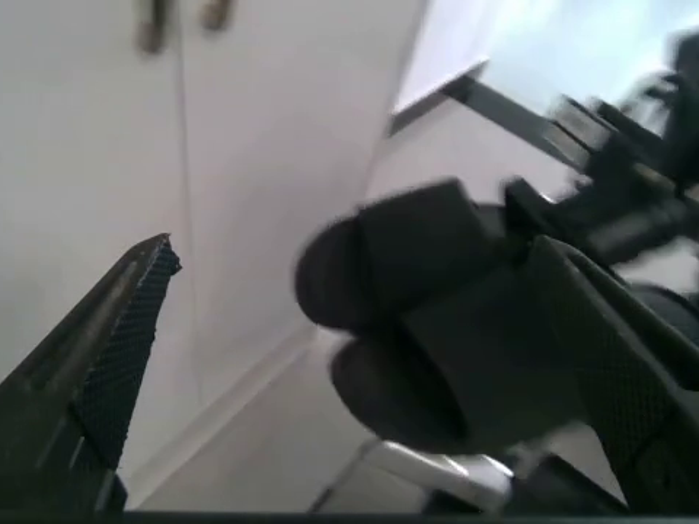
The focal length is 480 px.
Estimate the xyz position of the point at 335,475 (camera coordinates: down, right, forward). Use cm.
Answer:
(34.5, -2.3, 75.9)

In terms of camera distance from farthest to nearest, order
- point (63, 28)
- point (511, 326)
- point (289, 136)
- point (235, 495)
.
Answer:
point (235, 495) > point (289, 136) > point (511, 326) > point (63, 28)

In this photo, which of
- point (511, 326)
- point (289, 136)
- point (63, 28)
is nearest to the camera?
point (63, 28)

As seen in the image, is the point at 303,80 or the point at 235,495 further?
the point at 235,495

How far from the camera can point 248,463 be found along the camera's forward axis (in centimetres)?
73.1

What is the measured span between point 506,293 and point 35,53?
11.15 inches

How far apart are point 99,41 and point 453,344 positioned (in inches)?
10.06

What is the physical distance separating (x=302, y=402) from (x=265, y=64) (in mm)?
620

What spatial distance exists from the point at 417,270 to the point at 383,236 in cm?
3.4

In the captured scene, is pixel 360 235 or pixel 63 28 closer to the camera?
pixel 63 28

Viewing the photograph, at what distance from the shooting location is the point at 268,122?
0.384 metres

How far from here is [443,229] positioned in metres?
0.330

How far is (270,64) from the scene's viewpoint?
347 mm

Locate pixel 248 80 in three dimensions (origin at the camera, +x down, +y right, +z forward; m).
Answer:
(-0.129, -0.073, 0.336)

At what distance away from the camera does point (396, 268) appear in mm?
323

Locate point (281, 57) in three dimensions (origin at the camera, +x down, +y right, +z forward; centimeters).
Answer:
(-15.3, -5.1, 35.5)

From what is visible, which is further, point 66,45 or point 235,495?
point 235,495

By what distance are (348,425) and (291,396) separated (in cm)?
11.0

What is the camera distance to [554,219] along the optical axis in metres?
0.311

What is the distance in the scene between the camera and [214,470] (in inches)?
28.11

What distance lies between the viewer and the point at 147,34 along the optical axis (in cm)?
24.4

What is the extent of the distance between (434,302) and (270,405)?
57.1 centimetres

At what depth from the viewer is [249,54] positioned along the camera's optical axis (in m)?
0.324
